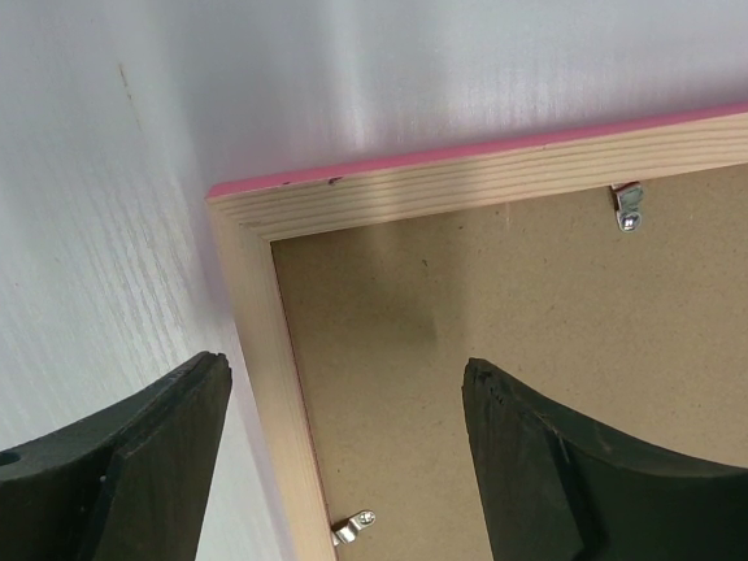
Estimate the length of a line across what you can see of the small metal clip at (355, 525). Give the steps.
Actual size ≈ 1.8 cm
Opposite edges: (332, 539), (374, 516)
Apparent size = √((374 − 332)² + (539 − 516)²) = 48 px
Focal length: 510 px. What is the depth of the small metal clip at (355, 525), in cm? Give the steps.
Depth = focal length × actual size ÷ apparent size = 510 × 1.8 ÷ 48 = 19.1 cm
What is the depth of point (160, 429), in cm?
9.6
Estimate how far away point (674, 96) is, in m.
0.149
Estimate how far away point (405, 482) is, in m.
0.184
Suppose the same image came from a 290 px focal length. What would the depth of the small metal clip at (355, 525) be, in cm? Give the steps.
Depth = focal length × actual size ÷ apparent size = 290 × 1.8 ÷ 48 = 10.9 cm
